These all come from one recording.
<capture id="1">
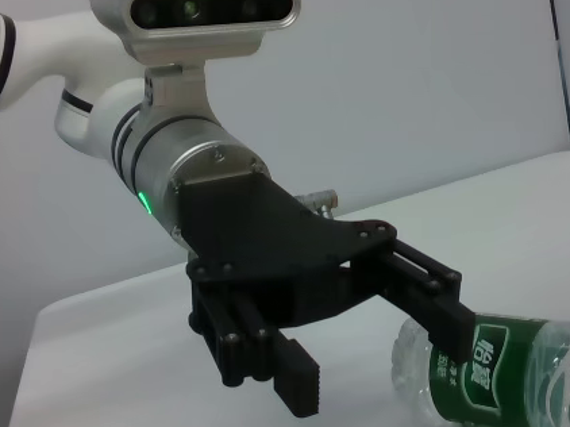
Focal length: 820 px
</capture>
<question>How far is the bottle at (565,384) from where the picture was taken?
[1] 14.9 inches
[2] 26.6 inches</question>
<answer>1</answer>
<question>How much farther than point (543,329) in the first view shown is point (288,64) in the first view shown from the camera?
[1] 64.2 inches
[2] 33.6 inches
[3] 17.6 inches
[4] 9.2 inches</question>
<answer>3</answer>
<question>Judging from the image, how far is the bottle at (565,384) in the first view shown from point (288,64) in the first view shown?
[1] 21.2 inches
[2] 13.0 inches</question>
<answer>1</answer>
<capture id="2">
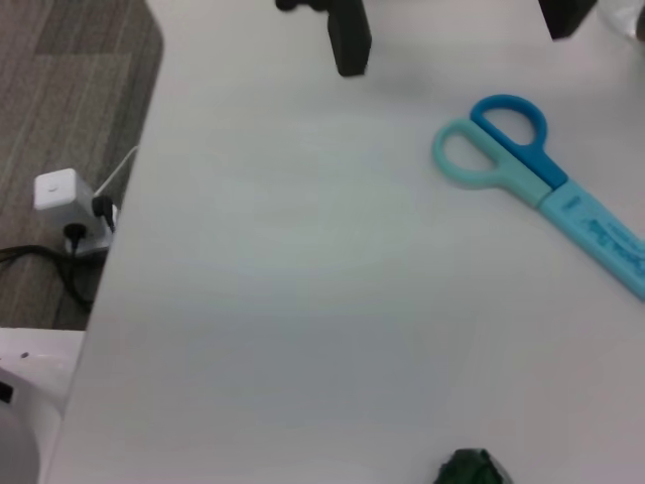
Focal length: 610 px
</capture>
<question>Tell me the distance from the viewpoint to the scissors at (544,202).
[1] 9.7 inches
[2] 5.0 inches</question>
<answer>1</answer>
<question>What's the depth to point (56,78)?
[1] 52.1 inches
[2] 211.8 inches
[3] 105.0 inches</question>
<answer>1</answer>
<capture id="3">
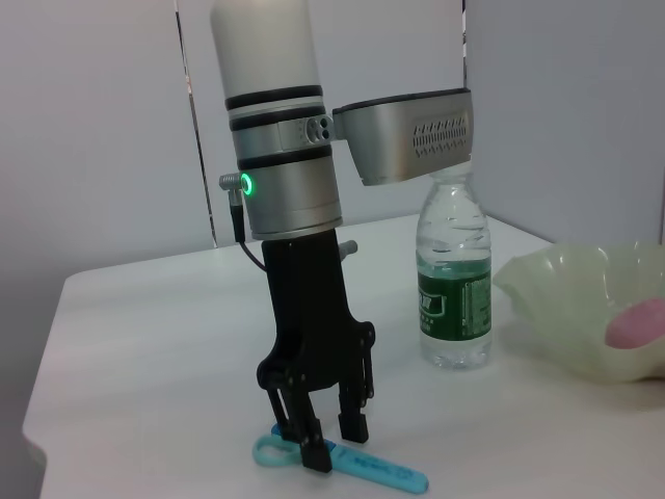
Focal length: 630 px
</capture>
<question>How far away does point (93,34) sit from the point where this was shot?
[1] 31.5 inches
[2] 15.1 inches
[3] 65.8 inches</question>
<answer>1</answer>
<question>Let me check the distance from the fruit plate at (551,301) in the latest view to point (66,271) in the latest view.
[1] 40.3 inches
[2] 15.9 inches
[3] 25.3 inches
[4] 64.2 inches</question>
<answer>3</answer>
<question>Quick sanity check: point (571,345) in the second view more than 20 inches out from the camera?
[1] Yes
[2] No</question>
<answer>2</answer>
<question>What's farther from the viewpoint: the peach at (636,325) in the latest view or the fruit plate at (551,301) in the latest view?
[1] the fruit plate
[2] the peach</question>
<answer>1</answer>
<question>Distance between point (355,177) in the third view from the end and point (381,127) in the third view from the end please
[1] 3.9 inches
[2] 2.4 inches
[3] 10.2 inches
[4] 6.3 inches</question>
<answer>2</answer>
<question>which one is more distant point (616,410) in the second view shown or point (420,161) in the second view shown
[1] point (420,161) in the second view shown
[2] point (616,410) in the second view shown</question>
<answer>1</answer>
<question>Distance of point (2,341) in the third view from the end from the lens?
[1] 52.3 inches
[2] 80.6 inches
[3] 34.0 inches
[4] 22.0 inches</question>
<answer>3</answer>
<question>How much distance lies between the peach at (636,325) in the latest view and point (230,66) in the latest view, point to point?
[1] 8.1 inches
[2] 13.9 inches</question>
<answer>2</answer>
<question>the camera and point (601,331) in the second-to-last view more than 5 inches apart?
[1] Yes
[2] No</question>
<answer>1</answer>
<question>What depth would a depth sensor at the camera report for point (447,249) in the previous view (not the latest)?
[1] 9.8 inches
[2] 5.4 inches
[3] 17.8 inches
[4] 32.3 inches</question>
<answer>1</answer>
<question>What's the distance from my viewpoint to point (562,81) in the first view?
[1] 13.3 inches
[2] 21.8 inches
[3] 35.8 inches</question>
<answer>3</answer>
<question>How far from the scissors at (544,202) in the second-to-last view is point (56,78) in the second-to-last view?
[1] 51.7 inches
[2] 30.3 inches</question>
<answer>1</answer>
